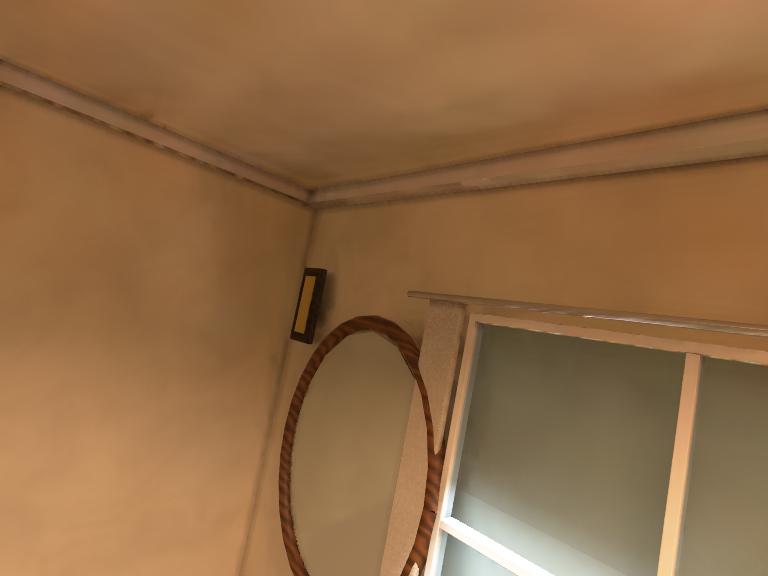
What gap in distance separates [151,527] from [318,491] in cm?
97.4

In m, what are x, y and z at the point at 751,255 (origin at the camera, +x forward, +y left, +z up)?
(1.168, -0.974, 0.086)

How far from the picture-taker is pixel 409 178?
6.769ft

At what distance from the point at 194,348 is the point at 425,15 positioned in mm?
1959

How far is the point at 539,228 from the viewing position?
163.4cm

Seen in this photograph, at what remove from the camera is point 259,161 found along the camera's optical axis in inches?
91.84

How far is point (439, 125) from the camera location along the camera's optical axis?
5.091 ft

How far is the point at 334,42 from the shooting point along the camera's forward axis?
1200mm

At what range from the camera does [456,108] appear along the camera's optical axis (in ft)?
4.647

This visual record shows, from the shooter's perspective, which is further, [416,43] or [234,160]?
[234,160]

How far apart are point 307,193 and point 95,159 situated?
1.080 m

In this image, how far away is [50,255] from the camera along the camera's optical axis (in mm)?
1902

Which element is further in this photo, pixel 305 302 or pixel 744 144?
pixel 305 302

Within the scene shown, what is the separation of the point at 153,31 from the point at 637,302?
1673 millimetres

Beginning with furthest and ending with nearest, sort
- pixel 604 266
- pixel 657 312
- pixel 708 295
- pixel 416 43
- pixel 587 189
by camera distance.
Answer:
pixel 587 189 → pixel 604 266 → pixel 657 312 → pixel 708 295 → pixel 416 43

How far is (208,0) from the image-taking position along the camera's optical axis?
3.705 ft

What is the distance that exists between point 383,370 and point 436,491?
0.519m

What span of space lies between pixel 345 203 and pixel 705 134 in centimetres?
171.8

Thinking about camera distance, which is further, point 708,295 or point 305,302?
point 305,302

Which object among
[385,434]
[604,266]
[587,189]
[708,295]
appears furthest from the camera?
[385,434]

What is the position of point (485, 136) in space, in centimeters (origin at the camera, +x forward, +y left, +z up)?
(156.6, -36.1, 53.9)

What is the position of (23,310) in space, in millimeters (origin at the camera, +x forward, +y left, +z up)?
(1853, 1516, -95)

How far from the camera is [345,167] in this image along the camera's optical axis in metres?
2.166
